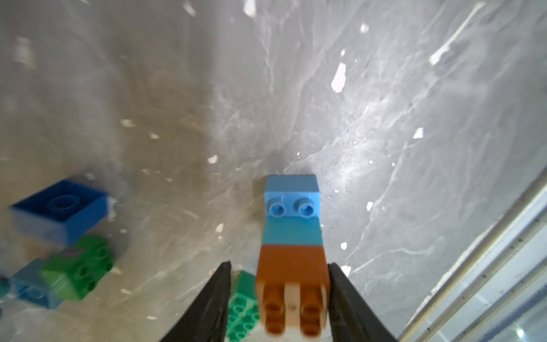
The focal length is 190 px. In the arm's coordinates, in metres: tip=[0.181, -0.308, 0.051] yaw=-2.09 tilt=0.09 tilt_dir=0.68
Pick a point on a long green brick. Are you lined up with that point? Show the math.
Long green brick: at (73, 271)
Spot straight below the gripper: (275, 274)
Error right in the image ~ -0.151 m
Error up in the image ~ -0.039 m
Image right, in the arm's axes = (cos(yaw), sin(yaw)) = (cos(-2.09), sin(-2.09)) = (-0.496, -0.868)
Image up, in the arm's axes = (-sin(yaw), cos(yaw)) = (0.868, -0.496)
Move = error right * image right + error up * image up = -0.151 * (-0.496, -0.868) + (-0.039) * (0.868, -0.496) = (0.041, 0.150) m
Target = tip + move = (0.181, -0.308) + (0.041, 0.150) = (0.222, -0.158) m
Length of the move = sqrt(0.041**2 + 0.150**2) = 0.156 m
Lined up (within 0.02 m)? 0.156 >= 0.02, so no
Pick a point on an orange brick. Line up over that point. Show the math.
Orange brick: at (293, 282)
Spot straight below the gripper: (275, 274)
Error right in the image ~ 0.009 m
Error up in the image ~ 0.011 m, ignoring height (the point only appears below the landing spot because of the viewpoint)
Image right, in the arm's axes = (cos(yaw), sin(yaw)) = (cos(-2.09), sin(-2.09)) = (-0.496, -0.868)
Image up, in the arm's axes = (-sin(yaw), cos(yaw)) = (0.868, -0.496)
Move = error right * image right + error up * image up = 0.009 * (-0.496, -0.868) + 0.011 * (0.868, -0.496) = (0.005, -0.013) m
Target = tip + move = (0.181, -0.308) + (0.005, -0.013) = (0.186, -0.321) m
Length of the move = sqrt(0.005**2 + (-0.013)**2) = 0.014 m
Lined up before moving (within 0.02 m)? 0.014 < 0.02, so yes
